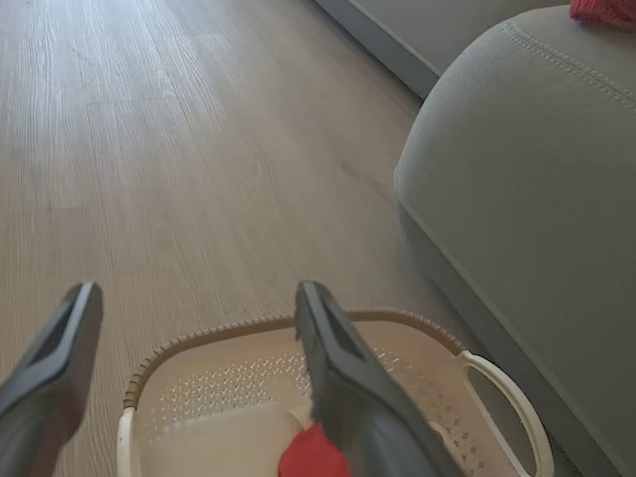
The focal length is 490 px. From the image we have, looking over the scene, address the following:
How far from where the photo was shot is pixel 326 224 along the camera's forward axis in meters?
0.775

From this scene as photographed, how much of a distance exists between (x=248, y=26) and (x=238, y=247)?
833mm

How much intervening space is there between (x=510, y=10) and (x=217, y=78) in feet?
1.857

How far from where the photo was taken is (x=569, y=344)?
0.480 m

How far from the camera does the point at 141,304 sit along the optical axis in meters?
0.598

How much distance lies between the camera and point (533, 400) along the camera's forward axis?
21.38 inches

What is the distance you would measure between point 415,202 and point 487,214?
0.110 m

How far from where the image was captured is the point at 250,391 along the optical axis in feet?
1.519

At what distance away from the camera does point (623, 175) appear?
43.4cm

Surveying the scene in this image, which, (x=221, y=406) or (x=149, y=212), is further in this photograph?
(x=149, y=212)

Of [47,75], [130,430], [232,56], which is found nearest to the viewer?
[130,430]

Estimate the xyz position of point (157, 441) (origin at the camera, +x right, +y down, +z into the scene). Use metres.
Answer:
(-0.136, 0.175, 0.397)

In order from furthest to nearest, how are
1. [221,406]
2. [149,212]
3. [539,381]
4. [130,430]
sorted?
[149,212] > [539,381] > [221,406] > [130,430]

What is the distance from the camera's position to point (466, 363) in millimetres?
453

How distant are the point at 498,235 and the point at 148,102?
71.3 cm

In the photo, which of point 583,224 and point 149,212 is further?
point 149,212

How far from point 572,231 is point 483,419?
0.583ft

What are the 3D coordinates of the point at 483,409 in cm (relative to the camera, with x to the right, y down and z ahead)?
(13.5, 14.4, 44.4)

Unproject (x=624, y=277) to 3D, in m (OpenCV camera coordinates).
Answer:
(0.236, 0.031, 0.436)

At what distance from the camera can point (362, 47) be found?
129.2 cm

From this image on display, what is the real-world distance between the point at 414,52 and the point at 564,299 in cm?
67.6

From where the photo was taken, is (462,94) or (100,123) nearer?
(462,94)

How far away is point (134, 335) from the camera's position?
0.564m
